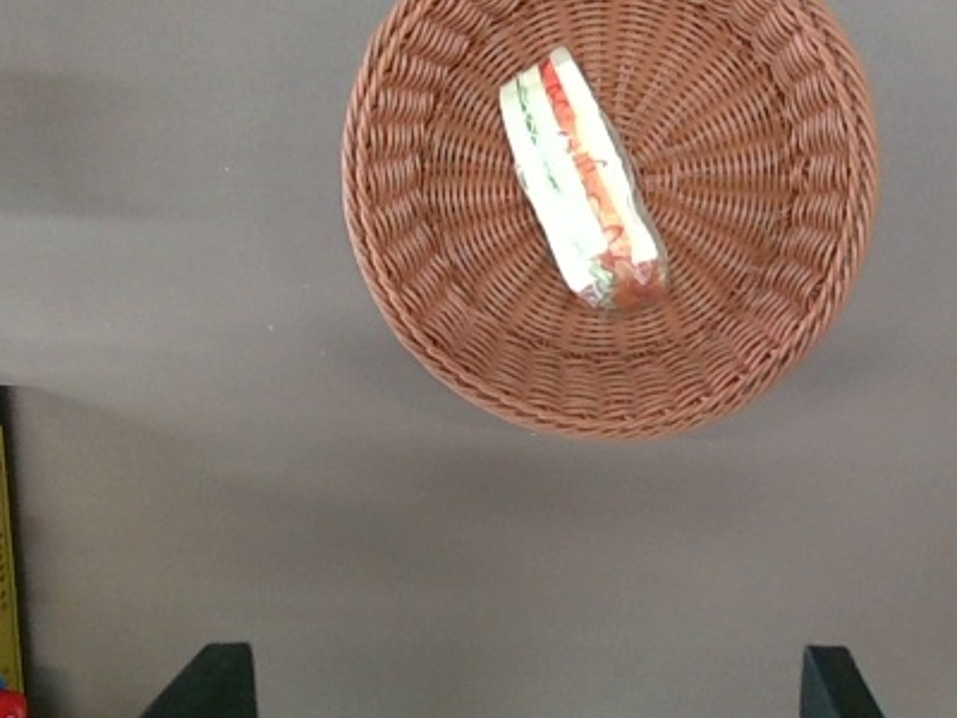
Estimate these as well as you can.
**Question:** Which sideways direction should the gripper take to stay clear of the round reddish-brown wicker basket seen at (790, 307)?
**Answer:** left

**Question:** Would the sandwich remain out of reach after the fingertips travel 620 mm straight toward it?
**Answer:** no

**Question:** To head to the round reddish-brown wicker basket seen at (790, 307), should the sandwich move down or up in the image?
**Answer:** down

